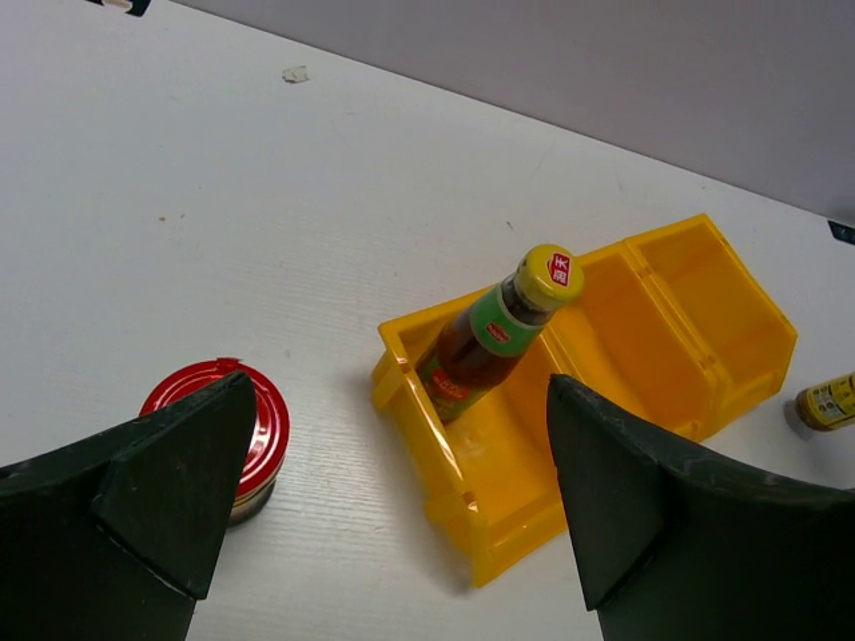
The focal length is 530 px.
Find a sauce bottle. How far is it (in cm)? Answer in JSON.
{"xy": [476, 350], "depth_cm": 30.7}
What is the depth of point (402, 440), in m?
0.40
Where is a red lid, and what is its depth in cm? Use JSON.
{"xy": [269, 441], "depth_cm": 24.1}
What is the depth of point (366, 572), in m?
0.35
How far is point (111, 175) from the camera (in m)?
0.42
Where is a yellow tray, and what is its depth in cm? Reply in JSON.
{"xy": [672, 330], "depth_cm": 42.3}
